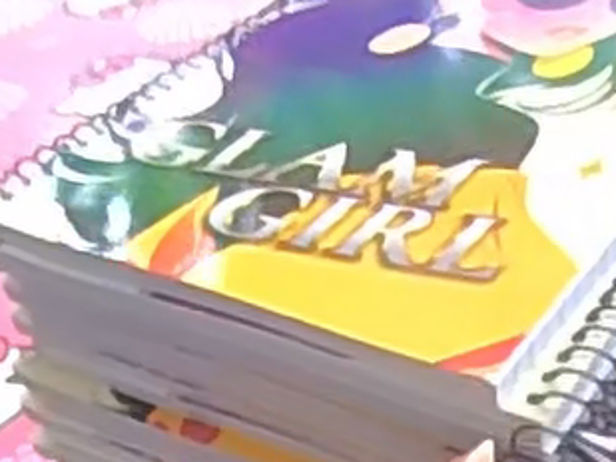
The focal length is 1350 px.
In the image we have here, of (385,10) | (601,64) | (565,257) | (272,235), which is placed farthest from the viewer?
(385,10)

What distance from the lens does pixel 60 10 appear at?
103.7 cm

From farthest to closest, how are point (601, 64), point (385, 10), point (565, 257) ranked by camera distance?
point (385, 10) → point (601, 64) → point (565, 257)

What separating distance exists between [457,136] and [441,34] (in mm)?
58

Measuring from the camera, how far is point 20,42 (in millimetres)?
998

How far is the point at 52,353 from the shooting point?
0.35 m

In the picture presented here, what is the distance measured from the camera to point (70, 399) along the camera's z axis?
0.35 m

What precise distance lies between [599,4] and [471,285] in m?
0.13

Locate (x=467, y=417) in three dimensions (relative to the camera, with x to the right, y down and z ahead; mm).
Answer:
(30, 35, 252)

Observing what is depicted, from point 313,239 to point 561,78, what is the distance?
0.287 feet

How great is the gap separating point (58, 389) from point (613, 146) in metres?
0.15

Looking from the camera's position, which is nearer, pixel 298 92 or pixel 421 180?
pixel 421 180

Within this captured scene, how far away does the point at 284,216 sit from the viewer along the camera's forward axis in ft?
1.00

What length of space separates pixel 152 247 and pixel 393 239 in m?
0.05

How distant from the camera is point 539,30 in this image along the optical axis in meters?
0.36

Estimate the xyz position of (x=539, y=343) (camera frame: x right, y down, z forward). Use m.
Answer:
(0.045, 0.022, 0.259)

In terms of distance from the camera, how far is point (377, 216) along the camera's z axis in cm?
30.0

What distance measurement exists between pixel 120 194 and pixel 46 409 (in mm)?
69

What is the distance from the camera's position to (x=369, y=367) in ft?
0.89

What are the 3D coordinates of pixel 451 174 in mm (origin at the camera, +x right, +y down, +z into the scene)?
(33, -13, 310)

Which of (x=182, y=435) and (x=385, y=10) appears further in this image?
(x=385, y=10)

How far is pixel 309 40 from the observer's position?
0.38 metres
